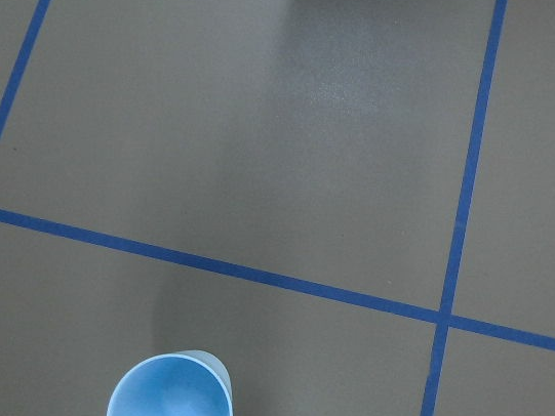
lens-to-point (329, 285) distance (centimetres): 38.8
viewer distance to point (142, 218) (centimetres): 39.7
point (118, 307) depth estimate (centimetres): 38.8
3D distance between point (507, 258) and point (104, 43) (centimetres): 39.3
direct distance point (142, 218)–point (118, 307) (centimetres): 7.4
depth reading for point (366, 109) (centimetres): 40.8
